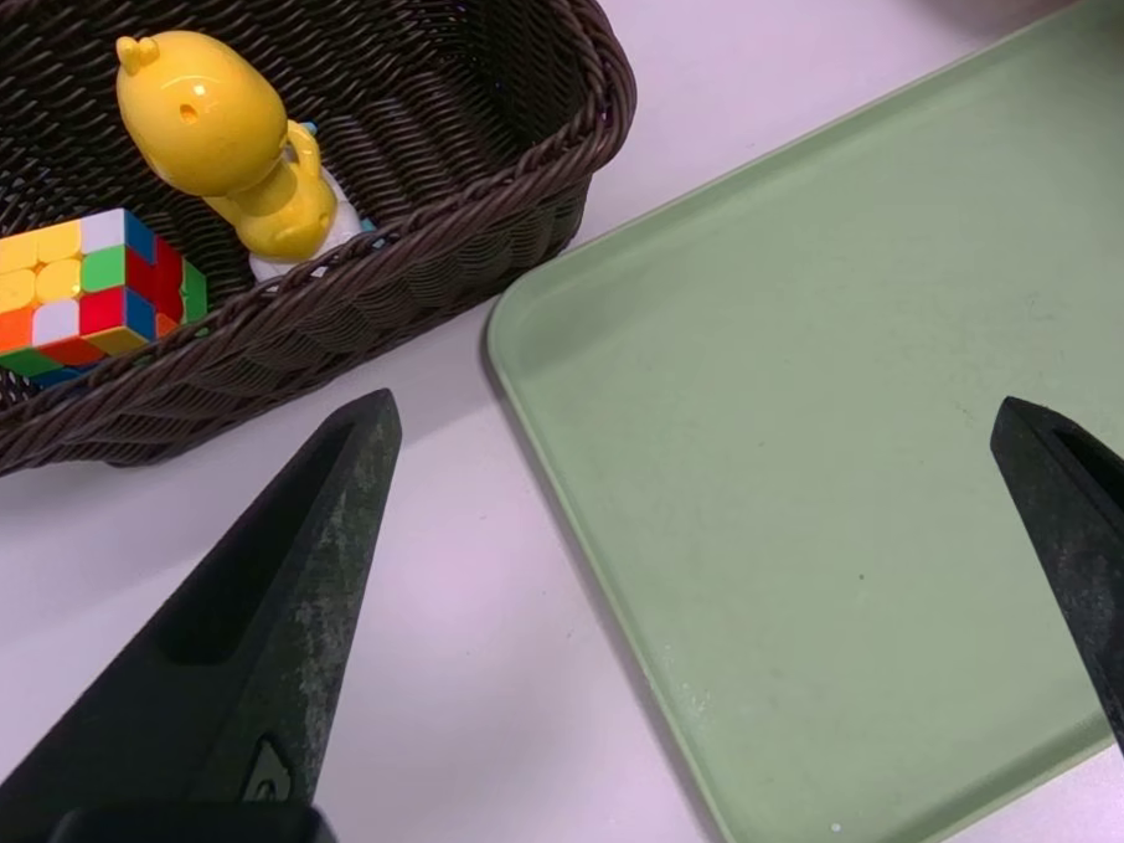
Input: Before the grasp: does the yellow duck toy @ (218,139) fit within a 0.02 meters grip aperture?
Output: No.
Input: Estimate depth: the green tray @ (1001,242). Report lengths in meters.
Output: 0.34
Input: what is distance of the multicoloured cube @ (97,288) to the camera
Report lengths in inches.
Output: 12
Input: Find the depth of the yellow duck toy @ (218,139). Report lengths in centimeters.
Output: 27
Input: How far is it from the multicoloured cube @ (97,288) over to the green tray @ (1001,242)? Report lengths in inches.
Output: 15
